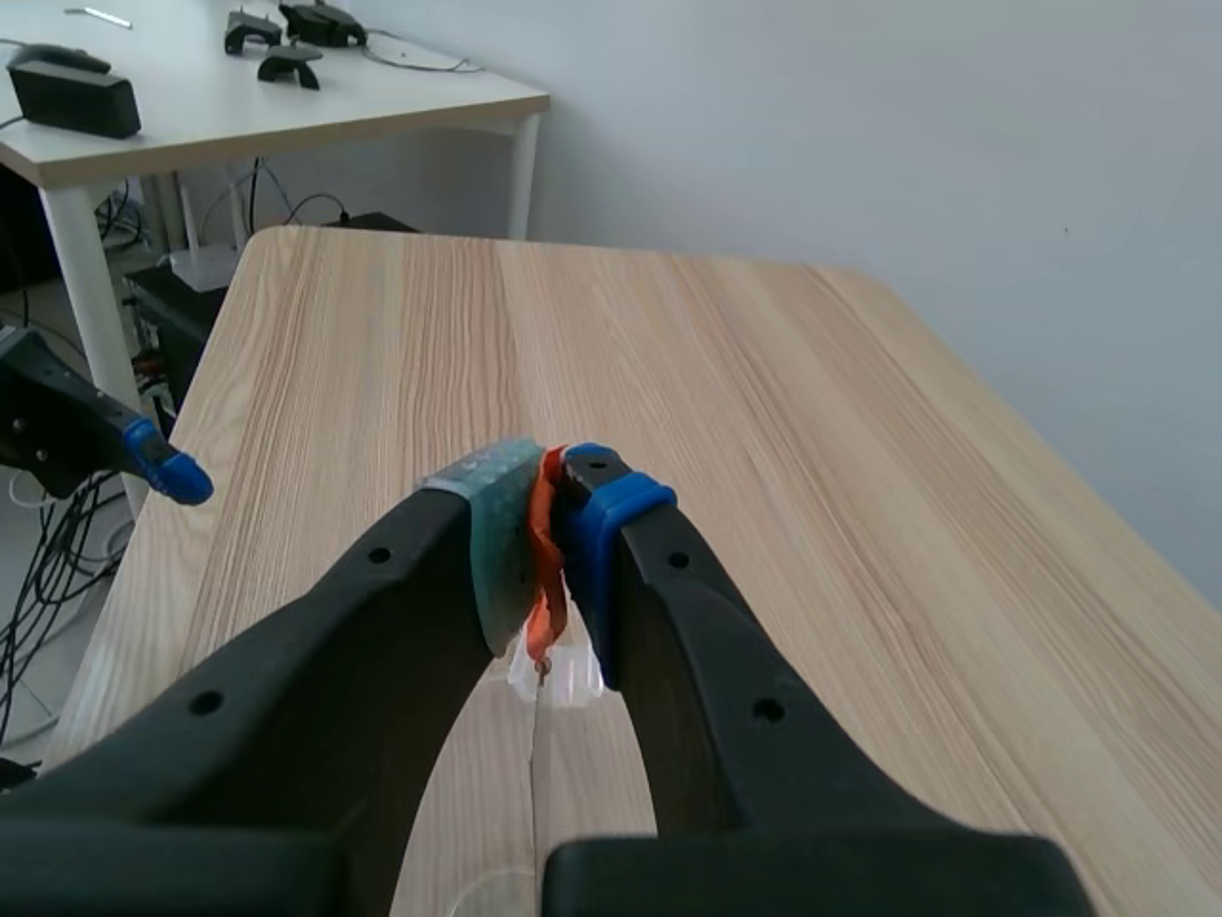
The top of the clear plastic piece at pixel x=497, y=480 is 21.7cm above the tabletop.
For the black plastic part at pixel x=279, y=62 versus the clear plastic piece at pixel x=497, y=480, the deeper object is the black plastic part.
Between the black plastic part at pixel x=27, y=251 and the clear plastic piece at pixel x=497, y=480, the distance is 221.3cm.
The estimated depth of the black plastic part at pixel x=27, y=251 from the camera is 175.4cm.
